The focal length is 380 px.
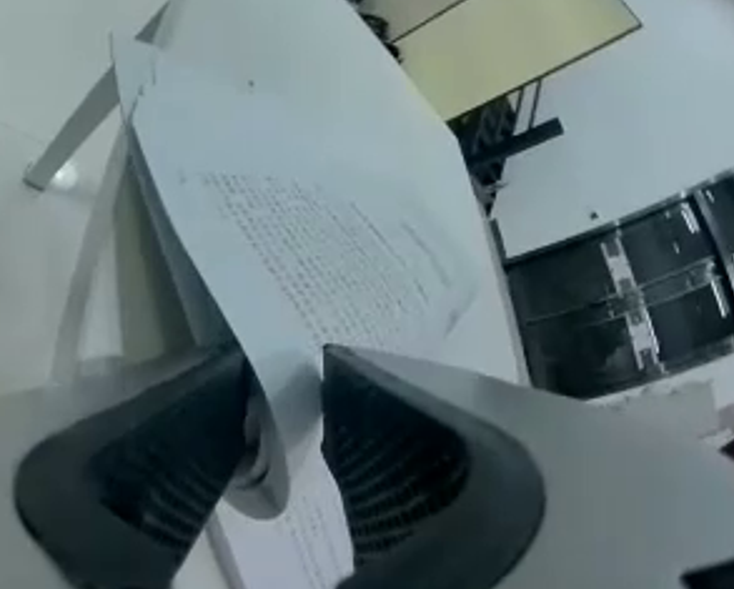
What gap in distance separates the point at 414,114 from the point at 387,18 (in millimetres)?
2813

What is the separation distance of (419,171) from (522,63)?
86.08 inches

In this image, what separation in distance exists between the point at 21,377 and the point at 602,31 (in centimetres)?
292.2

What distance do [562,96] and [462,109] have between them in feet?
12.06

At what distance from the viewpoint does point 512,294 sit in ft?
17.25

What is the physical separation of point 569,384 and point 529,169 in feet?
9.35

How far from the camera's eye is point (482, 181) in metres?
4.99

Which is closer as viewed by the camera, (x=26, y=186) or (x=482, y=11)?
(x=26, y=186)

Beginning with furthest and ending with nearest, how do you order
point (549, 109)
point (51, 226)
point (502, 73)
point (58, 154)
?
point (549, 109) > point (502, 73) > point (51, 226) > point (58, 154)

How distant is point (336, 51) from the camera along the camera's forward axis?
33.2 centimetres

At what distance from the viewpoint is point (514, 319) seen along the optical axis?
5167mm

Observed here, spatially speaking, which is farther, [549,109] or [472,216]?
[549,109]

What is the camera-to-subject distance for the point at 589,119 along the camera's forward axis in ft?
14.99

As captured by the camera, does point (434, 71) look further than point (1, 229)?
Yes

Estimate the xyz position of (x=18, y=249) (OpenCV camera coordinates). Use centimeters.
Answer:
(-72.6, -4.1, 59.5)

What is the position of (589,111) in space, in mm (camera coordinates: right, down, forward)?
(3201, -2264, 4560)

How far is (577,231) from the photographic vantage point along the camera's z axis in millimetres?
4789

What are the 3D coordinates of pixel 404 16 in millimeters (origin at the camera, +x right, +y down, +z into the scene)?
(395, -2142, 2452)

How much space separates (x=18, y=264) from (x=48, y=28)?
70.9 centimetres

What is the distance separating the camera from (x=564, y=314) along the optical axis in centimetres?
489.5

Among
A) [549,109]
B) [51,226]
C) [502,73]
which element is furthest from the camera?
[549,109]

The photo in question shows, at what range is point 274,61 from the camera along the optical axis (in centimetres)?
23.8

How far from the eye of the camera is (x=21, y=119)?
59.1 centimetres
